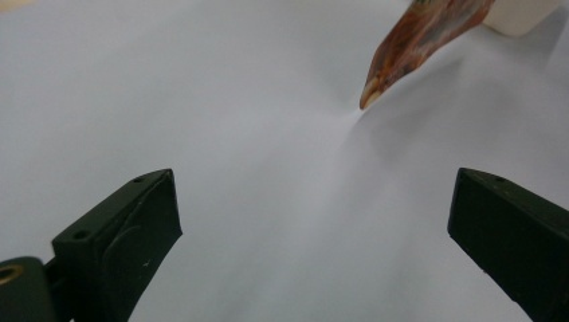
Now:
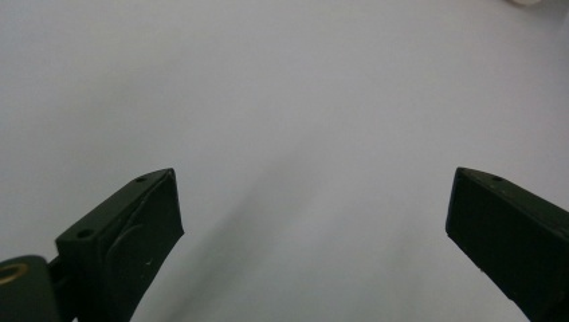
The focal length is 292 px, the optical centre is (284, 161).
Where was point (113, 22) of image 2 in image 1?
[141, 93]
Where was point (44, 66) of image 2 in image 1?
[89, 139]
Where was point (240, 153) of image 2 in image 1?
[252, 204]
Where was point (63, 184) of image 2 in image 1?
hidden
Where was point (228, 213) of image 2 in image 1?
[243, 260]
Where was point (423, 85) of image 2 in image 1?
[417, 125]
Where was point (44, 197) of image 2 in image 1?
hidden
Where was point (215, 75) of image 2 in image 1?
[228, 134]
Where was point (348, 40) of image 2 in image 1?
[345, 88]
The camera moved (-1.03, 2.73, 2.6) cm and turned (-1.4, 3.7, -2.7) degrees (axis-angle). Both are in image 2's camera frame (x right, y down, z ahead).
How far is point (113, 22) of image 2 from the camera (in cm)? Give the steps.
In image 1: (141, 93)
Lens distortion: small
Corrected for the turn = (141, 93) rotated by (1.4, -3.7, 2.7) degrees = (120, 76)
Disparity in y = 76 - 22 = 54 px
Pixels from centre = 76 - 161 = -85 px
Depth = (focal length * move down - pixels from centre * move ahead) / disparity = (292 * 2.73 - (-85) * 2.6) / 54 = (797.16 - (-221)) / 54 = 1018.16 / 54 = 18.9 cm
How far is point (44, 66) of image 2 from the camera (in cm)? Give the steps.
In image 1: (89, 139)
Lens distortion: small
Corrected for the turn = (89, 139) rotated by (1.4, -3.7, 2.7) degrees = (61, 121)
Disparity in y = 121 - 66 = 55 px
Pixels from centre = 121 - 161 = -40 px
Depth = (focal length * move down - pixels from centre * move ahead) / disparity = (292 * 2.73 - (-40) * 2.6) / 55 = (797.16 - (-104)) / 55 = 901.16 / 55 = 16.4 cm
